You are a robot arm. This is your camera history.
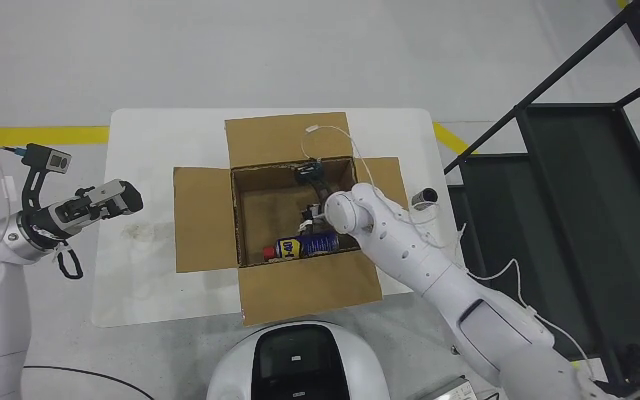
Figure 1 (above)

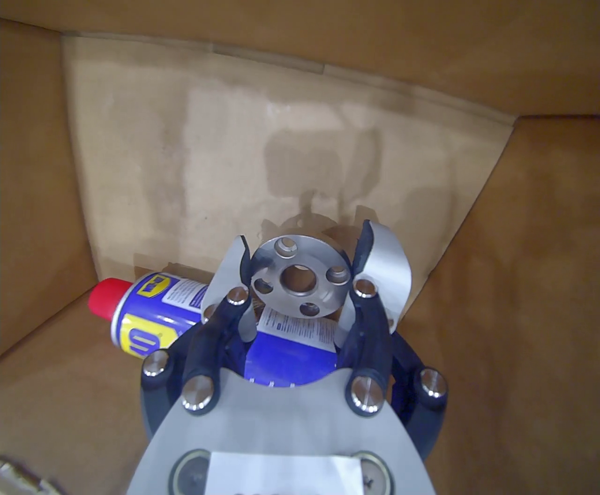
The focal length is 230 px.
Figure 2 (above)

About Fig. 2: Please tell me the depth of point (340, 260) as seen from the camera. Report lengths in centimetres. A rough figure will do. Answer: 11 centimeters.
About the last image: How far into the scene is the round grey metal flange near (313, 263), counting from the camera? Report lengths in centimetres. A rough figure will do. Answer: 12 centimeters.
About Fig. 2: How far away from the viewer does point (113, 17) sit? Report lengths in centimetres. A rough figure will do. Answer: 9 centimeters.
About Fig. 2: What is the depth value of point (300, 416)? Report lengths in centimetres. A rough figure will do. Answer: 5 centimeters.
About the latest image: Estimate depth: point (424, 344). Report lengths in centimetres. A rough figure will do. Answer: 14 centimeters.
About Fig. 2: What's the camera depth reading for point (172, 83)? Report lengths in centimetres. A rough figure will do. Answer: 13 centimeters.
